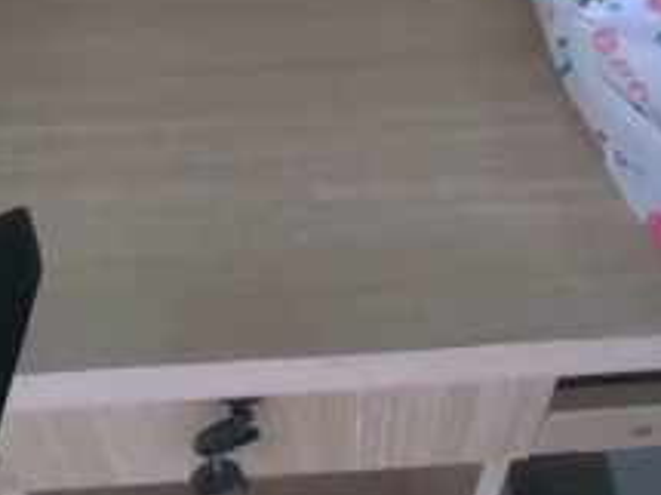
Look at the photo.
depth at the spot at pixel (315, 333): 412 mm
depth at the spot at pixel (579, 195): 457 mm
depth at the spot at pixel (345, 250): 437 mm
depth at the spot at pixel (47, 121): 479 mm
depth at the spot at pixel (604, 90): 428 mm
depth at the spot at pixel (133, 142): 472 mm
